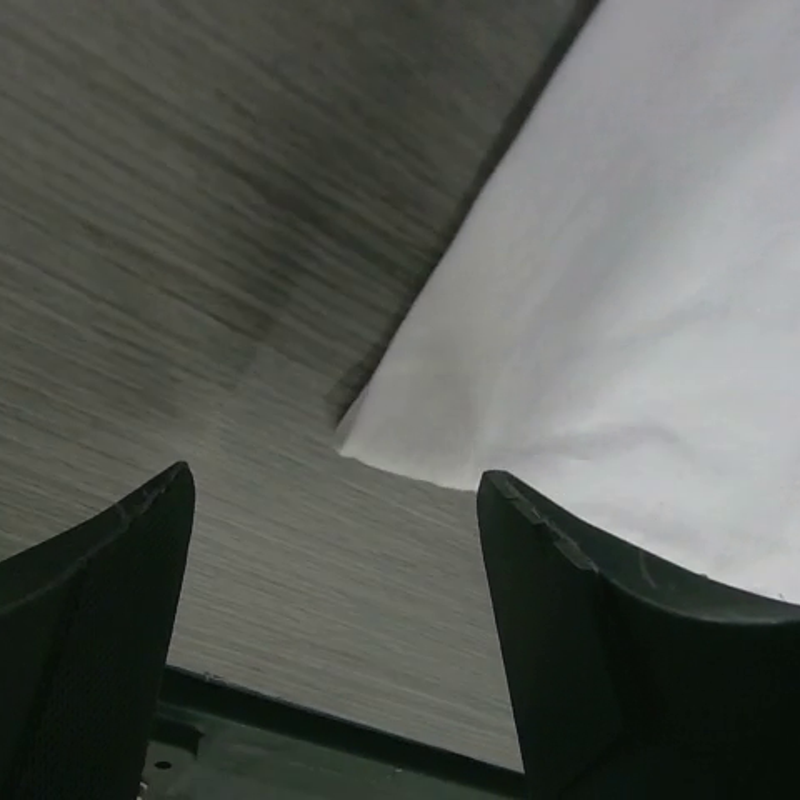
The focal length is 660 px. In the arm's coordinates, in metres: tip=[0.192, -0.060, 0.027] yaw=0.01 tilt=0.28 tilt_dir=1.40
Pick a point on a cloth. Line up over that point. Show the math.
Cloth: at (644, 332)
Spot straight below the gripper: (337, 435)
Error right in the picture ≈ 0.070 m
Error up in the picture ≈ 0.029 m
Picture right, in the arm's axes = (cos(yaw), sin(yaw)) = (cos(0.01), sin(0.01)) = (1.000, 0.010)
Picture up, in the arm's axes = (-sin(yaw), cos(yaw)) = (-0.010, 1.000)
Move = error right × picture right + error up × picture up = 0.070 × (1.000, 0.010) + 0.029 × (-0.010, 1.000) = (0.070, 0.030) m
Goal = tip + move = (0.192, -0.060) + (0.070, 0.030) = (0.262, -0.030) m
Distance to move = √(0.070² + 0.030²) = 0.076 m
Lined up before the move (within 0.02 m)? 0.076 ≥ 0.02, so no
